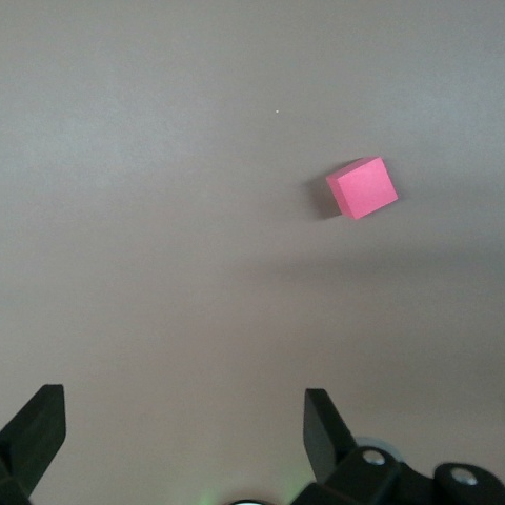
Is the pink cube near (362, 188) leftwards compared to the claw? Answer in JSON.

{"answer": false}

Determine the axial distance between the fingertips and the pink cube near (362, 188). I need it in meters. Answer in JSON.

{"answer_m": 0.360}

